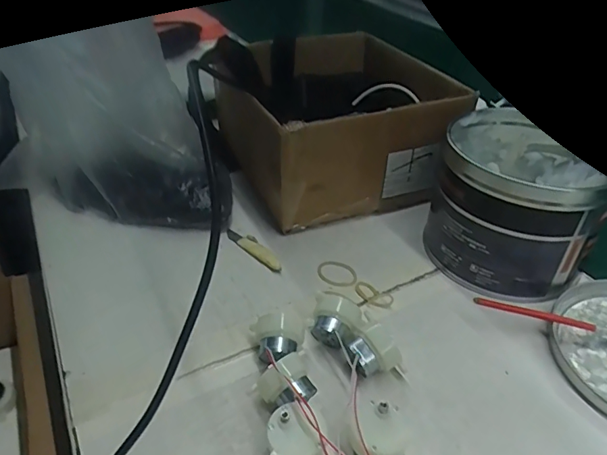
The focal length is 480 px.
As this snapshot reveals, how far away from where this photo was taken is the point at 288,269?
1.304 feet

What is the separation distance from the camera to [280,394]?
277 mm

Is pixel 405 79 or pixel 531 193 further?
pixel 405 79

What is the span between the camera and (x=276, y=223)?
43.3 centimetres

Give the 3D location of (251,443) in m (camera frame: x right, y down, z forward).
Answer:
(-0.030, 0.124, 0.275)

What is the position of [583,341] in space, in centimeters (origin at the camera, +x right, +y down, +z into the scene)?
(19.7, 8.0, 33.8)

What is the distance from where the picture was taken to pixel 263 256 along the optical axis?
1.298 feet

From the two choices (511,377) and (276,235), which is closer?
(511,377)

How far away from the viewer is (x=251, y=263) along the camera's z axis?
39.4 centimetres

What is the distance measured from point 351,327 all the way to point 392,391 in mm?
47

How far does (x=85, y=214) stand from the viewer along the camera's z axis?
44.7cm

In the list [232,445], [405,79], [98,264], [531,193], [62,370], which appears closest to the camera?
[232,445]

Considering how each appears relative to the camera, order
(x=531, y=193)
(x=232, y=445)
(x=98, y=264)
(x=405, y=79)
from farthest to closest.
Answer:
1. (x=405, y=79)
2. (x=98, y=264)
3. (x=531, y=193)
4. (x=232, y=445)

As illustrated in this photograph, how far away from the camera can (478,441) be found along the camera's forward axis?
0.913ft

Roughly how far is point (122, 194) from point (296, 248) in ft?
0.539

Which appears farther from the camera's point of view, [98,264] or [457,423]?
[98,264]

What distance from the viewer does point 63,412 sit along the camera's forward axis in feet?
0.949

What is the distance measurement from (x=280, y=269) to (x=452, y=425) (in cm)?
17.3

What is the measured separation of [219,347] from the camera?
0.330m

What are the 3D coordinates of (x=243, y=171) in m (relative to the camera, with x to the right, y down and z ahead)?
(-0.064, -0.059, 0.508)

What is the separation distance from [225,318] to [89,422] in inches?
4.29

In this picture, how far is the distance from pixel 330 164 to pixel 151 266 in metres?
0.172

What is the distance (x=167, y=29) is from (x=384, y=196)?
46.9 centimetres
